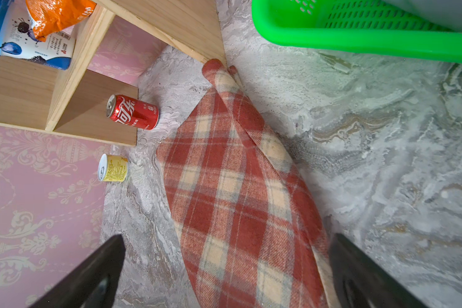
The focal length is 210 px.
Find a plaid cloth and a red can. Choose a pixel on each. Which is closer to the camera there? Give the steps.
Plaid cloth: pixel (249, 225), depth ≈ 28.1 cm
Red can: pixel (129, 111), depth ≈ 50.2 cm
Comparison: 28.1 < 50.2
Answer: plaid cloth
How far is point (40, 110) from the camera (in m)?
0.492
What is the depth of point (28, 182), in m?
0.647
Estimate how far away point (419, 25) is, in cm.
20.8
